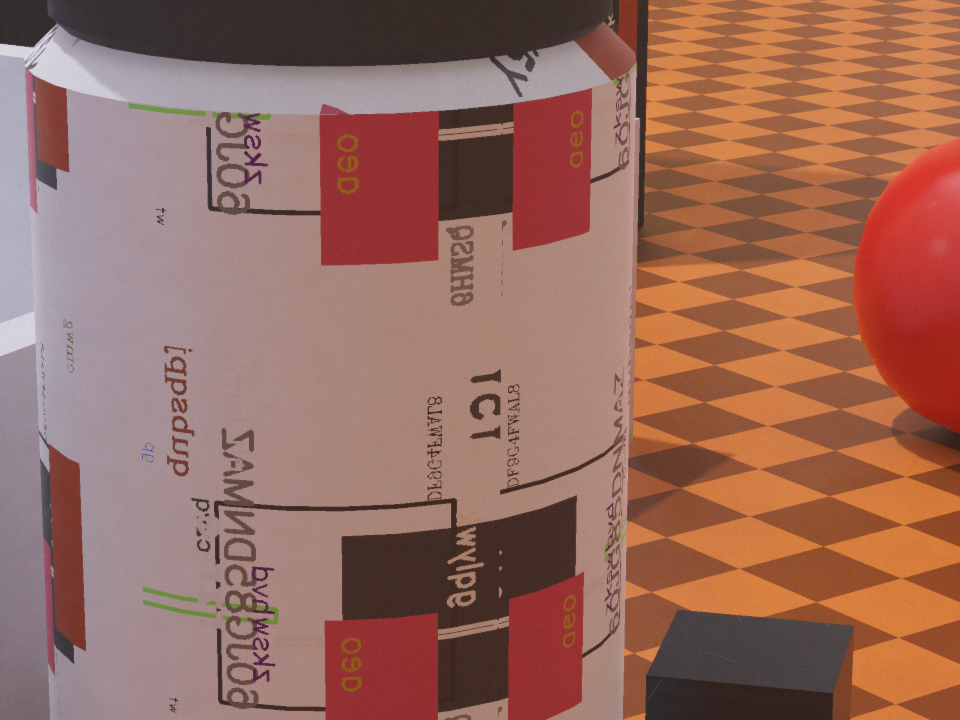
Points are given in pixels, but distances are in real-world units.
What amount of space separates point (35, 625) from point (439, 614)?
0.105m

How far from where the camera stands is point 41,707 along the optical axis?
0.472m

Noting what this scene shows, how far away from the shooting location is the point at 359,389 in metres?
0.376

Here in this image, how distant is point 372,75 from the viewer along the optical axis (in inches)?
14.51

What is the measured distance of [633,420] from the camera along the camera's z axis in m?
0.670

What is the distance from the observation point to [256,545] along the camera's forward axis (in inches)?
15.05

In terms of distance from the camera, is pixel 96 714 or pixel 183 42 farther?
pixel 96 714

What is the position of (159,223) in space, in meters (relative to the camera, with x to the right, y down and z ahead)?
(-0.042, -0.018, 0.375)

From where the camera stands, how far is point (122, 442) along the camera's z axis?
38.7cm

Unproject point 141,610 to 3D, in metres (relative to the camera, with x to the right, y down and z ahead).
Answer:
(-0.046, 0.034, 0.392)

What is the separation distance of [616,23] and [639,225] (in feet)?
0.228

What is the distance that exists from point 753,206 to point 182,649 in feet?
1.689

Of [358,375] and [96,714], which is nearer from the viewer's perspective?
[358,375]

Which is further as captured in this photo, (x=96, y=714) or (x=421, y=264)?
(x=96, y=714)

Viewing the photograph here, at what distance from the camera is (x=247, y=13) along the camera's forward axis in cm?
36.6

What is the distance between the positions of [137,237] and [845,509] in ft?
0.879

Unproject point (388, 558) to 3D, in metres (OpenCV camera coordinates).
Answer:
(-0.012, 0.026, 0.383)

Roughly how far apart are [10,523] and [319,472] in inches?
3.81

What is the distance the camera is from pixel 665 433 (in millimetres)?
661

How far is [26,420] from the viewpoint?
0.458 m

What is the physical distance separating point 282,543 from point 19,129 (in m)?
0.346
